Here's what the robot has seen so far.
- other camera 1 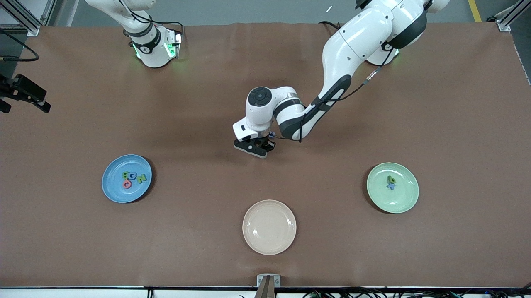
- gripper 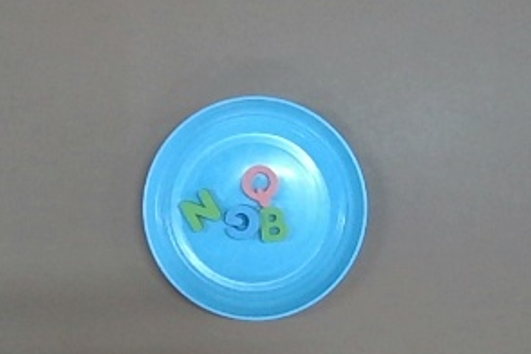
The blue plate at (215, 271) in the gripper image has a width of twenty centimetres.
